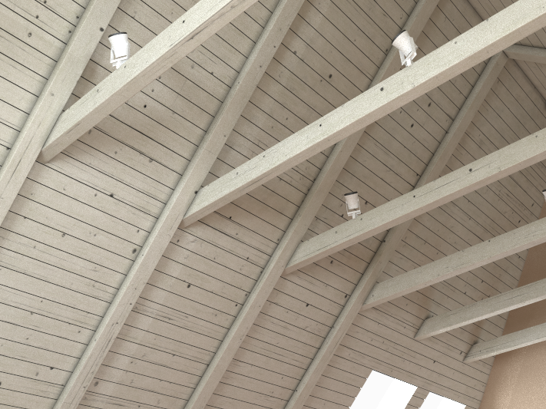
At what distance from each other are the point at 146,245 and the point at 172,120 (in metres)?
0.47

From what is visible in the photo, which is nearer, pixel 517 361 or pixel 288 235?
pixel 288 235

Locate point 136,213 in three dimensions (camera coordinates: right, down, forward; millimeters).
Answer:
(-499, 35, 2464)

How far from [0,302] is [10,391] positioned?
37cm

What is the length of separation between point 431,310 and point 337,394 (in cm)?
72

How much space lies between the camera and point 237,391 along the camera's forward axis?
3080mm

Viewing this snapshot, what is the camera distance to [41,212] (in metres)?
2.25

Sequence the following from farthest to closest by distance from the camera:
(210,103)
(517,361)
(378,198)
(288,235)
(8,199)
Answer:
1. (517,361)
2. (378,198)
3. (288,235)
4. (210,103)
5. (8,199)

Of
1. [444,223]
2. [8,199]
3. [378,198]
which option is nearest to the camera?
[8,199]

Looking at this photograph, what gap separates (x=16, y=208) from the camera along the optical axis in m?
2.20

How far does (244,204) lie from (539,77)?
174cm

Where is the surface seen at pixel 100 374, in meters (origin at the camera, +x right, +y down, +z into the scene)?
(-0.68, 0.67, 2.60)

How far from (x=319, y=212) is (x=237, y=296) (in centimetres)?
52

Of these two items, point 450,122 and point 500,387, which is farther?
point 500,387

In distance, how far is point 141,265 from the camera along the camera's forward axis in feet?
8.21

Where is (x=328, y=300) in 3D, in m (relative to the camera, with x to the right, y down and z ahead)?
(0.27, 0.46, 3.23)

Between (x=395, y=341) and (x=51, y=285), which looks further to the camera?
(x=395, y=341)

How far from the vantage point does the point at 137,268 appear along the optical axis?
2.49 meters

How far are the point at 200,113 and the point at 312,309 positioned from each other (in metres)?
1.18

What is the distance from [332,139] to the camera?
86.7 inches

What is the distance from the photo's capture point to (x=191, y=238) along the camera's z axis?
2.64 meters

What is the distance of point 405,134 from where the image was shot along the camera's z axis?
3158 mm

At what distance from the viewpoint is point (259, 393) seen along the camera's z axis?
3.18 meters
